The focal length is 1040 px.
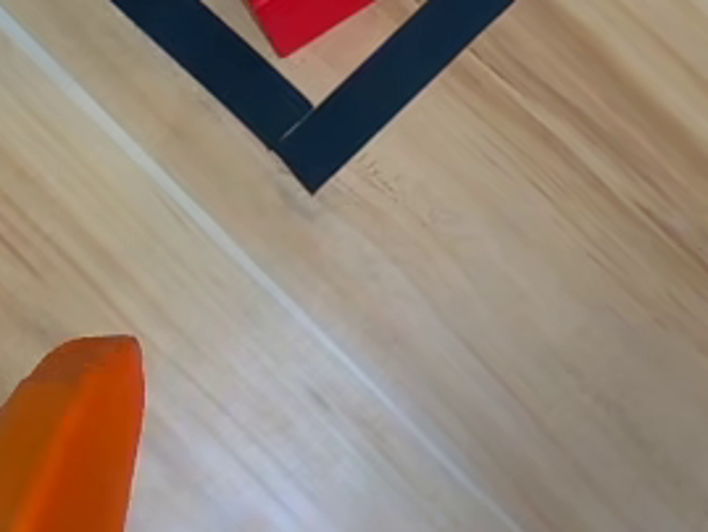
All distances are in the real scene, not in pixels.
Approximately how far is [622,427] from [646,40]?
0.398 feet

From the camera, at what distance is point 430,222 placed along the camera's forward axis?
1.053 feet

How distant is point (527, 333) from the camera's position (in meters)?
0.312

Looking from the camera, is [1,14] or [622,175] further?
[1,14]

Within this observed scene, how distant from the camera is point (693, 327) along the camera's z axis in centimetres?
30.7

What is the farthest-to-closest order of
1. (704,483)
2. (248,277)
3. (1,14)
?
(1,14) → (248,277) → (704,483)

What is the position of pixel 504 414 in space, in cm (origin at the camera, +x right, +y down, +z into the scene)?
(4.5, 4.5, 30.8)

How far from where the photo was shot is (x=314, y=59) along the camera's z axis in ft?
1.096

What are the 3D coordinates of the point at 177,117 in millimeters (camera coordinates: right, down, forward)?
(-56, -47, 336)

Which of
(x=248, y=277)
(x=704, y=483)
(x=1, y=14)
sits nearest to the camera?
(x=704, y=483)

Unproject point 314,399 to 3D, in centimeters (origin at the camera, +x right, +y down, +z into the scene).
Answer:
(-1.2, 4.1, 31.5)

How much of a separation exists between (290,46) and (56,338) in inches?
4.62

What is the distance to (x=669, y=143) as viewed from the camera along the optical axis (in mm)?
317

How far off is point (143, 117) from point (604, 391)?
169 millimetres

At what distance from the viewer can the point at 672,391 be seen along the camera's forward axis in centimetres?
30.4

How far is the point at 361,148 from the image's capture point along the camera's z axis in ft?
1.074

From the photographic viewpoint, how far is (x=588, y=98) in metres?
0.322

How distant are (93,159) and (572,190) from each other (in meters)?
0.152

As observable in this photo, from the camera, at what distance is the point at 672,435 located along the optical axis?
0.302 meters

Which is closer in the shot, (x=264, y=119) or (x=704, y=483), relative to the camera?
(x=704, y=483)

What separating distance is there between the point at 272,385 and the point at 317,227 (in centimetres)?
5.1

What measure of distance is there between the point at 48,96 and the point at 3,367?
89 millimetres

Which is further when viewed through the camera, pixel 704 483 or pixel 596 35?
pixel 596 35
